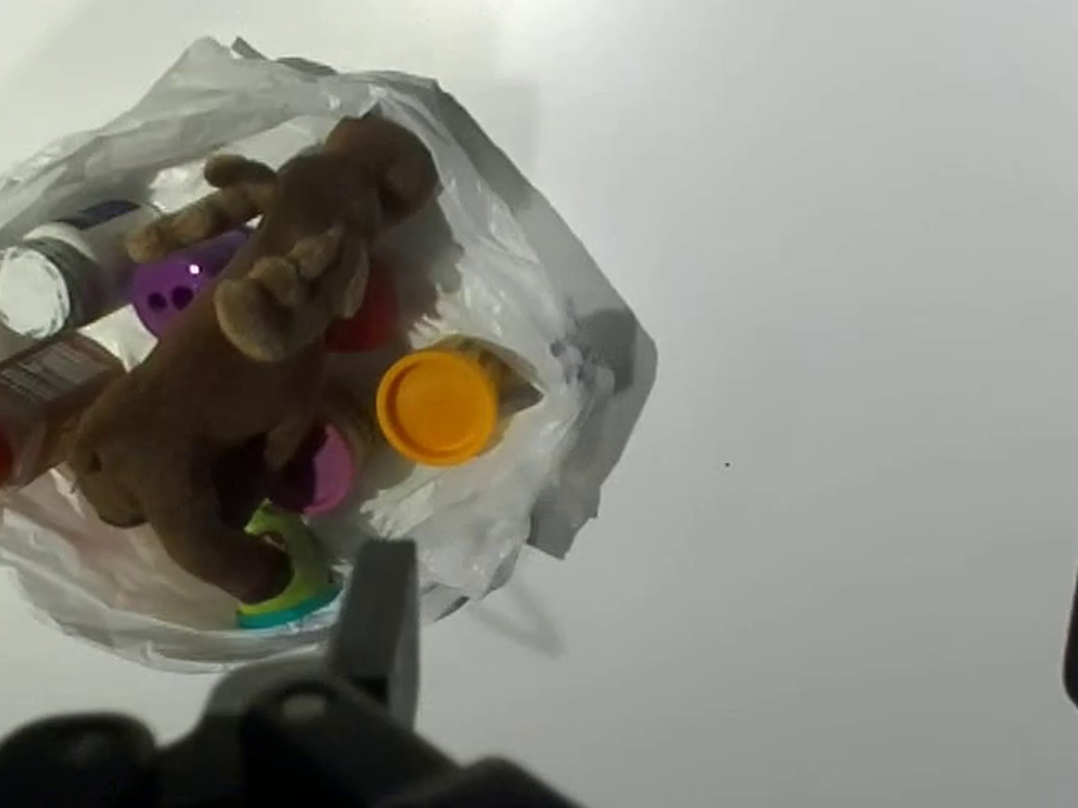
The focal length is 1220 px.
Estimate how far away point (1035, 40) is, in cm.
45.3
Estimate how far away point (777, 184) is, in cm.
49.8
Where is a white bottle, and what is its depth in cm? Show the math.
Pixel: (57, 274)
Edge pixels: (56, 221), (94, 320)
Size in pixels = √((94 − 56)² + (320 − 221)²) = 106 px
Real size ≈ 4.4 cm
Distance = focal length × real size / size in pixels = 1220 × 4.4 / 106 = 50.6 cm
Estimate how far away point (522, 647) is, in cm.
62.2
